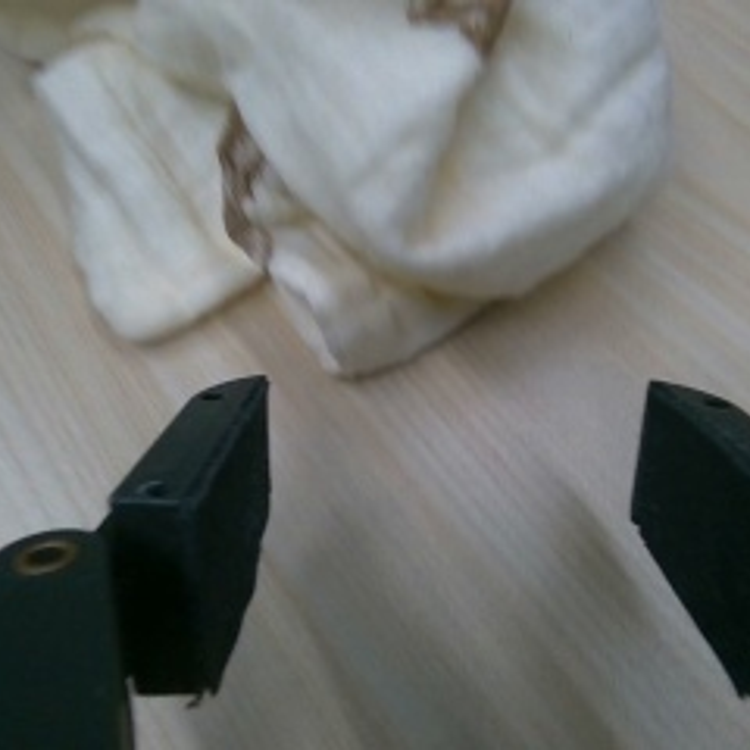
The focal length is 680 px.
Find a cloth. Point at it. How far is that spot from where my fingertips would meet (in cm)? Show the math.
Where the fingertips would meet: at (440, 414), depth ≈ 11.2 cm
Cloth: at (414, 145), depth ≈ 10.8 cm
Forward = object depth - fingertip depth = 10.8 - 11.2 = -0.4 cm
Right of the fingertips ≈ -0.4 cm
Down from the fingertips ≈ -4.3 cm
Straight-line distance = sqrt(forward^2 + right^2 + down^2) = sqrt((-0.4)^2 + (-0.4)^2 + (-4.3)^2) = 4.3 cm
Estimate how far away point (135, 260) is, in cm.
14.4
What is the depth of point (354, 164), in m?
0.110
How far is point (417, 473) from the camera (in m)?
0.122
